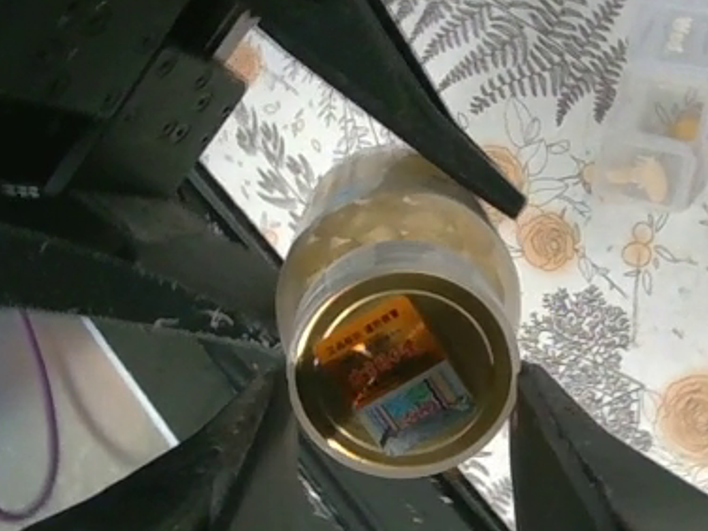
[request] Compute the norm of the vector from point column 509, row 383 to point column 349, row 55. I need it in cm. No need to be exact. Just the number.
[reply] 7
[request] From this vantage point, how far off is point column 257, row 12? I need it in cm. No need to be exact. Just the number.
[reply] 15
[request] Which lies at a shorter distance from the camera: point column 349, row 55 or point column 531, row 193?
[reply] point column 349, row 55
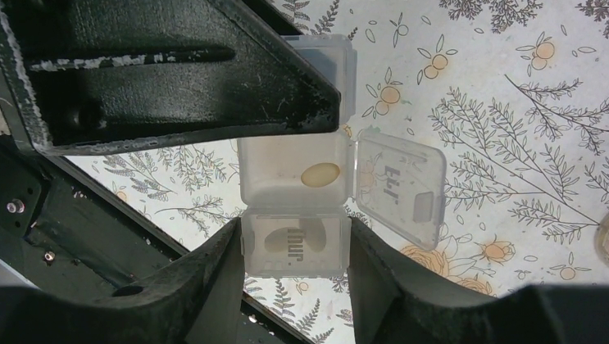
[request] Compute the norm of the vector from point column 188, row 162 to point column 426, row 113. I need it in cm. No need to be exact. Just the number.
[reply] 18
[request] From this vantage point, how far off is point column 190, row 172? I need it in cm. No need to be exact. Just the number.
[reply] 28
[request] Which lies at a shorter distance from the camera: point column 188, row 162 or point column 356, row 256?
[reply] point column 356, row 256
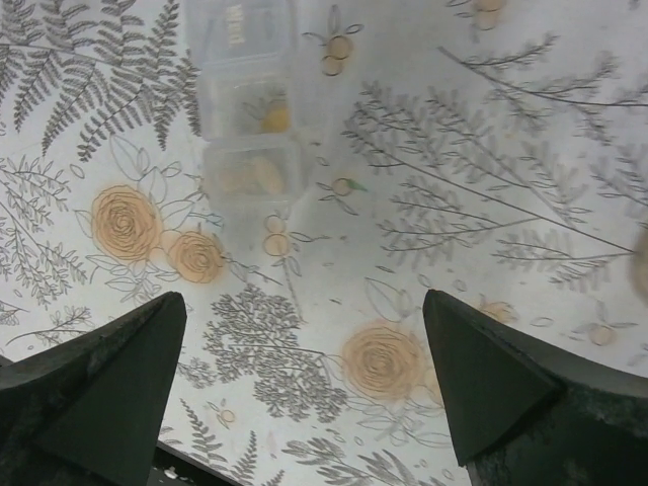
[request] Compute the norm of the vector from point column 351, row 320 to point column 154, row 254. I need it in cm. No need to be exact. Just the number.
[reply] 11
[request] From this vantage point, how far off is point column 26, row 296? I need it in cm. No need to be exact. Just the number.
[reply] 24
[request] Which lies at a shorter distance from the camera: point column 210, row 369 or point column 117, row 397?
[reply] point column 117, row 397
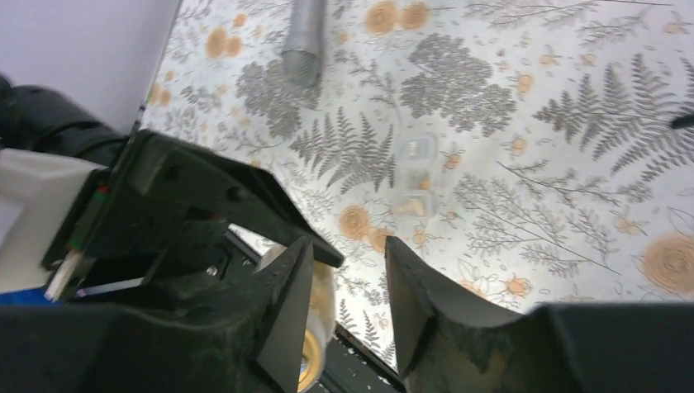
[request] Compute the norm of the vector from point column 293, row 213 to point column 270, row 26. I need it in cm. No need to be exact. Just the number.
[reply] 37
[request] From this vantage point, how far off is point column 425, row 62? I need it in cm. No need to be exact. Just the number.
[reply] 38
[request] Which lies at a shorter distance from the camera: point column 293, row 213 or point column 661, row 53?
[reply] point column 293, row 213
